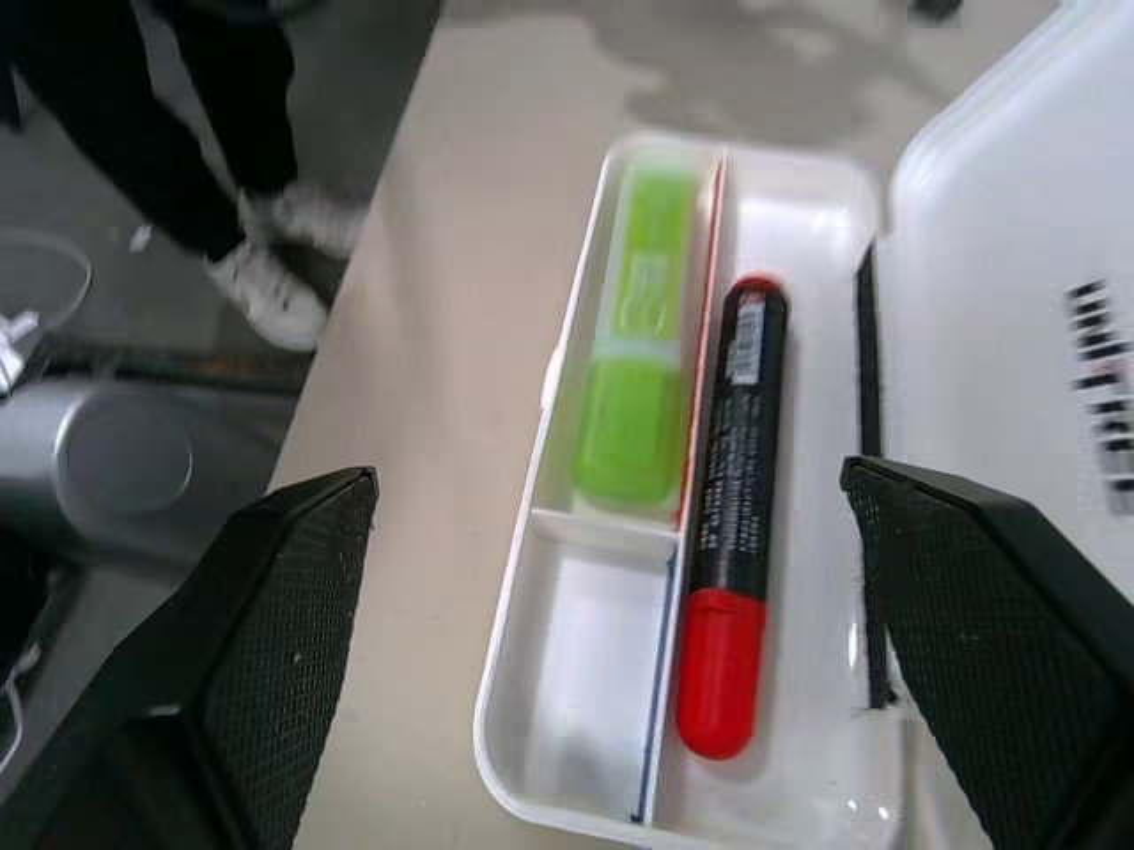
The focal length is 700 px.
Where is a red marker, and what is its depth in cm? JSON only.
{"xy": [722, 633], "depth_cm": 15.3}
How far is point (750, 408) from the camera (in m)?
0.176
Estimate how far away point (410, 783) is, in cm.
15.4
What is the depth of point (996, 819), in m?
0.069
